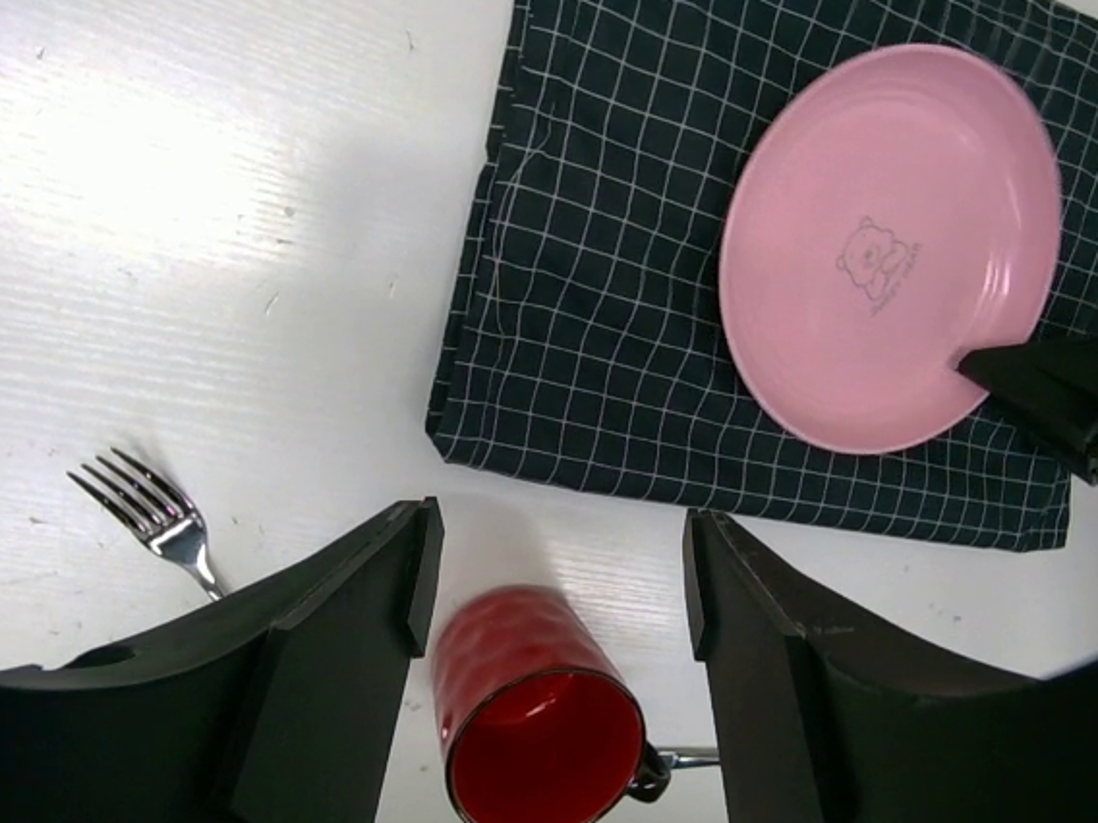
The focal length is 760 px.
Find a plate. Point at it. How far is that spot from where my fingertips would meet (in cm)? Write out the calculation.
Where the fingertips would meet: pixel (557, 522), depth ~ 14.9 cm
Plate: pixel (890, 248), depth ~ 39.9 cm
Forward = object depth - fingertip depth = 39.9 - 14.9 = 25.0 cm
Right of the fingertips ~ 16.6 cm
Down from the fingertips ~ -11.7 cm
Distance = sqrt(forward**2 + right**2 + down**2) = sqrt(25.0**2 + 16.6**2 + (-11.7)**2) = 32.2 cm
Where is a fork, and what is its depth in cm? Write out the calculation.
Pixel: (151, 507)
Edge pixels: (139, 541), (184, 493)
Span in pixels = sqrt((184 - 139)**2 + (541 - 493)**2) = 66 px
Actual span ~ 2.8 cm
Depth = focal length * actual span / span in pixels = 760 * 2.8 / 66 = 32.2 cm
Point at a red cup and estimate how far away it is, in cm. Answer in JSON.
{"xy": [538, 719], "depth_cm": 40.1}
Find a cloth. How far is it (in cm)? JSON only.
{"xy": [584, 371], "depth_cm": 36.0}
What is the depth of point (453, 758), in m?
0.31
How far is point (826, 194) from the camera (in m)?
0.38
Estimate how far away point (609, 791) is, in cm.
34.3
